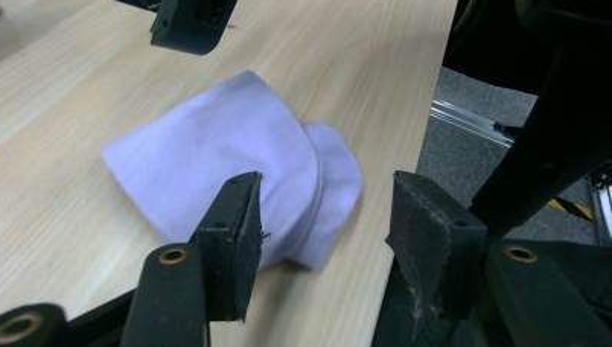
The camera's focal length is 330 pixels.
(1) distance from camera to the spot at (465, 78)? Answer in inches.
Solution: In this image, the depth of the spot at (465, 78) is roughly 52.7 in.
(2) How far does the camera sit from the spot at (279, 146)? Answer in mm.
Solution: Along the camera's viewing axis, the spot at (279, 146) is 153 mm out.
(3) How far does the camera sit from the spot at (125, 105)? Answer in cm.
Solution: The spot at (125, 105) has a depth from the camera of 17.7 cm.
